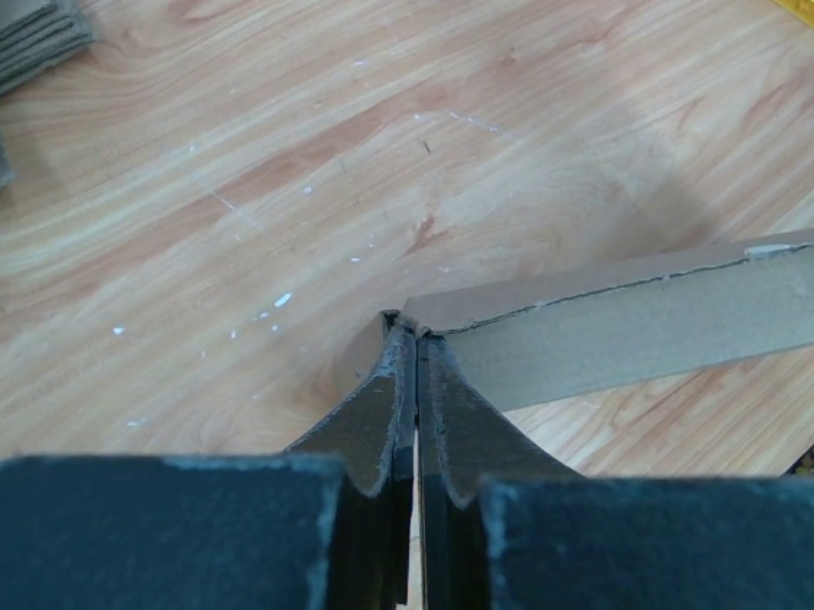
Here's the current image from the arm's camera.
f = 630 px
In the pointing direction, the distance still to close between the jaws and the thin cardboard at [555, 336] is 0.3 inches.
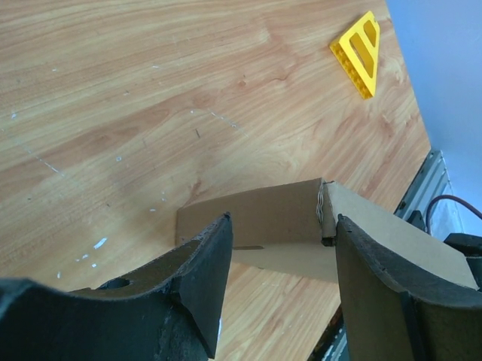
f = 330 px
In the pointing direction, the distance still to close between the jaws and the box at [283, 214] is 0.7 inches.
